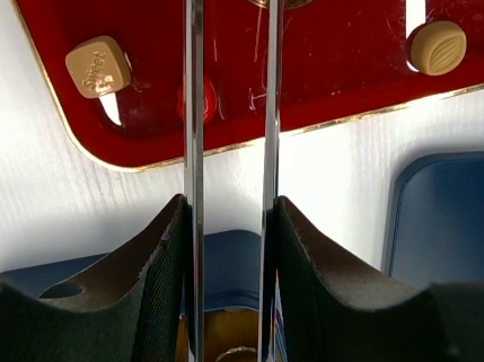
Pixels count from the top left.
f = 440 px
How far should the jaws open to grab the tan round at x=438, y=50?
24 mm.

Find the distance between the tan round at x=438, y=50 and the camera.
199 mm.

